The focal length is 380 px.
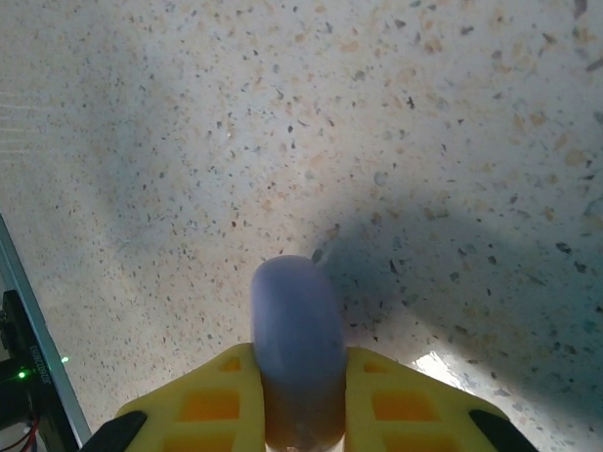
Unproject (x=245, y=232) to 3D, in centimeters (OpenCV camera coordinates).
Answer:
(-2.1, 0.3, 14.5)

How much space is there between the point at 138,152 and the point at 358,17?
0.13 meters

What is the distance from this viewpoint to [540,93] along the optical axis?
0.254ft

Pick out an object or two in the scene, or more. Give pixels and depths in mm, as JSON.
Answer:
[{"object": "pale purple round charging case", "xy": [297, 331], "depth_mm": 78}]

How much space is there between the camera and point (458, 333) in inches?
3.78

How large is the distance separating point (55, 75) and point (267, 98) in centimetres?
20.0

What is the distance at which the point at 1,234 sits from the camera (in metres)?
0.43

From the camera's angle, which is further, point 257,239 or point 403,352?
point 257,239

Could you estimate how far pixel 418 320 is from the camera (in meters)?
0.10

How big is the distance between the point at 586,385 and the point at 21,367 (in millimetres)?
445

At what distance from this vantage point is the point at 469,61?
0.09 meters

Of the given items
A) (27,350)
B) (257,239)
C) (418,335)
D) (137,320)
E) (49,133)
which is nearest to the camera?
(418,335)

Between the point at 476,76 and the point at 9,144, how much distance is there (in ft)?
1.33

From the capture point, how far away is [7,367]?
35.7cm

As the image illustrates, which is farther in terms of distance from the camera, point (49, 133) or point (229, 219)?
point (49, 133)

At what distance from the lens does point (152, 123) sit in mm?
177

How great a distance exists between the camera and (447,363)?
99mm

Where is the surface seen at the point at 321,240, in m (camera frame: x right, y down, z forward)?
(0.006, 0.005, 0.121)
